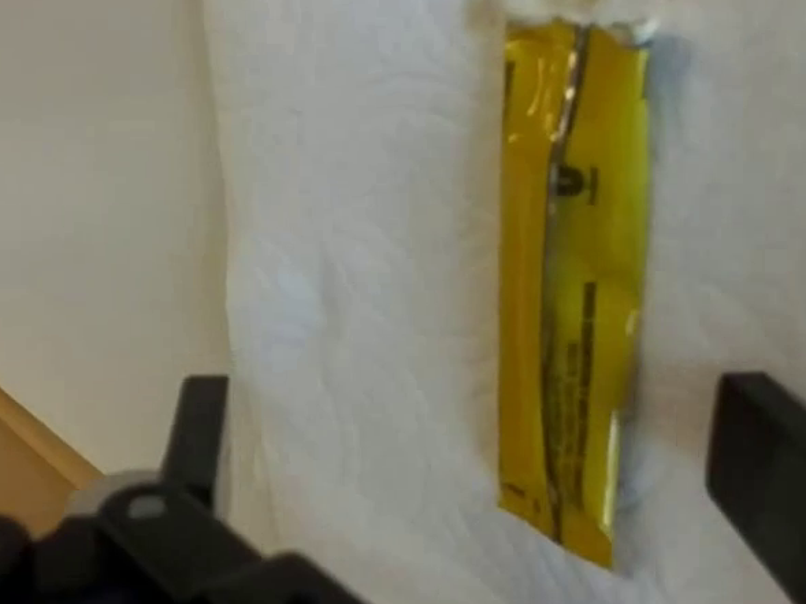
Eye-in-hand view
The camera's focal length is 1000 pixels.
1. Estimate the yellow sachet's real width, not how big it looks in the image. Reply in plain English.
The width of the yellow sachet is 2.5 cm.
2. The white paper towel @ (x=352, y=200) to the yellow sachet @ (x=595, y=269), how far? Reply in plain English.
The actual distance between the white paper towel and the yellow sachet is close to 5.9 cm.
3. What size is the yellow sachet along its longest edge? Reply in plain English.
From one end to the other, the yellow sachet is roughly 9.4 cm.
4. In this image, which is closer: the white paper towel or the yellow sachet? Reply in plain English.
Of the white paper towel and the yellow sachet, nearest the camera position is the yellow sachet.
